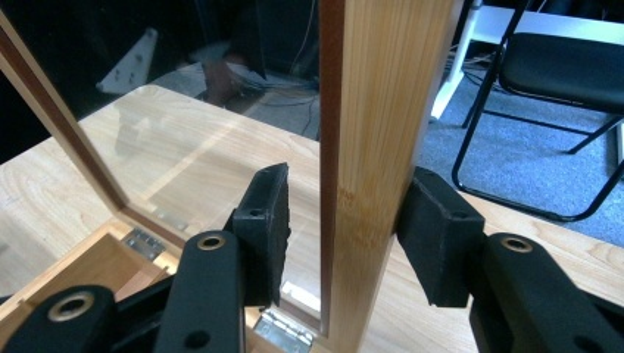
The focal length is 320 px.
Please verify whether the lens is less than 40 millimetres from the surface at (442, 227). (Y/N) N
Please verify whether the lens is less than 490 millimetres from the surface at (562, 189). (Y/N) N
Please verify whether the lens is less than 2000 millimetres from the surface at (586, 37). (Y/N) Y
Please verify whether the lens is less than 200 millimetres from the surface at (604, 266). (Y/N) N
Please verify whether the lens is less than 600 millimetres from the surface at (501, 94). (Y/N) N
